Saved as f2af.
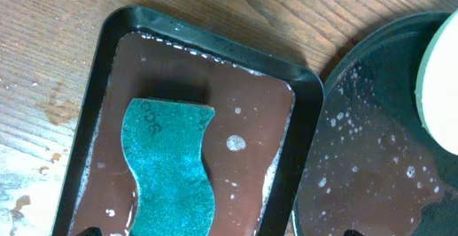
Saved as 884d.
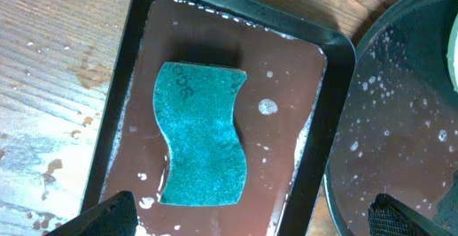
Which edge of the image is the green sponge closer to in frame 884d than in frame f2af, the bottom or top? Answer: Top
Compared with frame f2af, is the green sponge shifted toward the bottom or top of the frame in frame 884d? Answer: Top
